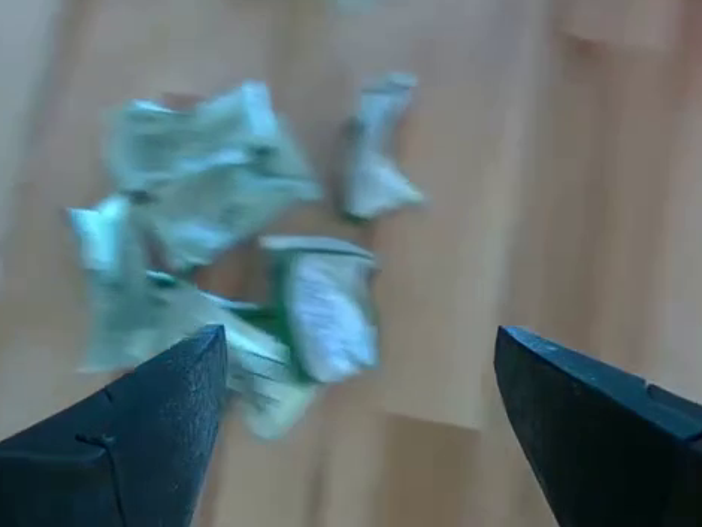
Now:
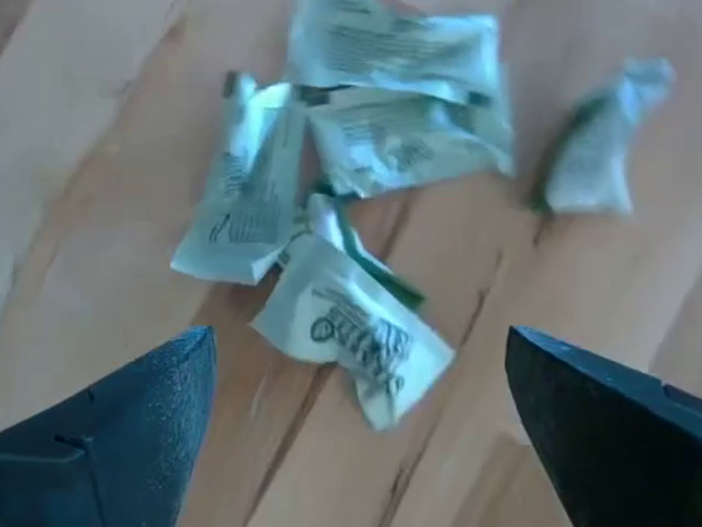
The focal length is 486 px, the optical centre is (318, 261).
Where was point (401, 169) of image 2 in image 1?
[226, 230]
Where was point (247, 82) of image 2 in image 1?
[78, 214]
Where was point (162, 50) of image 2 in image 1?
[21, 205]
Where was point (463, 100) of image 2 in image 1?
[252, 158]
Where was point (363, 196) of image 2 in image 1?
[204, 263]
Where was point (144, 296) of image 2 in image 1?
[72, 395]
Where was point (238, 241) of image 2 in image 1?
[126, 330]
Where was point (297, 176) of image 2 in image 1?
[147, 266]
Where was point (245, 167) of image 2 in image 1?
[110, 273]
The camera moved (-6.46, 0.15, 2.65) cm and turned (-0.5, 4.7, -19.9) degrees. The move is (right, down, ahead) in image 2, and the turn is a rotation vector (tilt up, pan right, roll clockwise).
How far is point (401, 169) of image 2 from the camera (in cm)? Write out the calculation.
Same point in image 1: (226, 230)
Lens distortion: small
Without the rotation = (226, 230) rotated by (0.5, -4.7, 19.9) degrees = (202, 188)
Parallax in x = 202 - 401 = -199 px
Pixels from centre = 202 - 318 = -116 px
Depth = (focal length × move right - pixels from centre × move ahead) / parallax = (486 × (-6.46) - (-116) × 2.65) / (-199) = (-3139.56 - (-307.4)) / (-199) = -2832.16 / (-199) = 14.2 cm
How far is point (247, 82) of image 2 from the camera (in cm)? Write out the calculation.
Same point in image 1: (78, 214)
Lens distortion: small
Without the rotation = (78, 214) rotated by (0.5, -4.7, 19.9) degrees = (60, 118)
Parallax in x = 60 - 247 = -187 px
Pixels from centre = 60 - 318 = -258 px
Depth = (focal length × move right - pixels from centre × move ahead) / parallax = (486 × (-6.46) - (-258) × 2.65) / (-187) = (-3139.56 - (-683.7)) / (-187) = -2455.86 / (-187) = 13.1 cm
